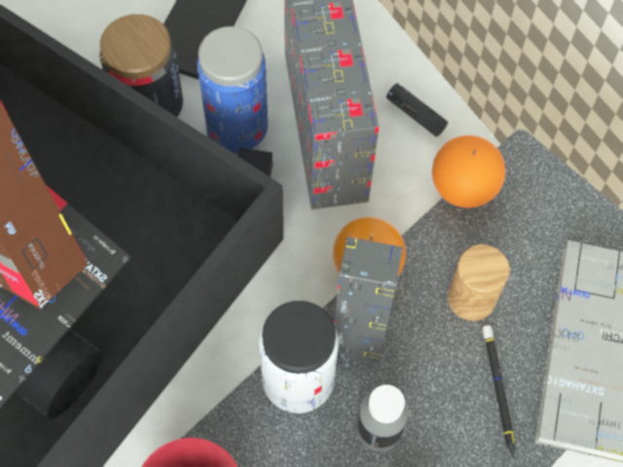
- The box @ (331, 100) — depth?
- Roughly 1011 mm.
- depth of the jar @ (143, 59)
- Roughly 1069 mm.
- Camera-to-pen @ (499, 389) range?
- Roughly 1047 mm.
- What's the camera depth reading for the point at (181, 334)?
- Roughly 1000 mm.
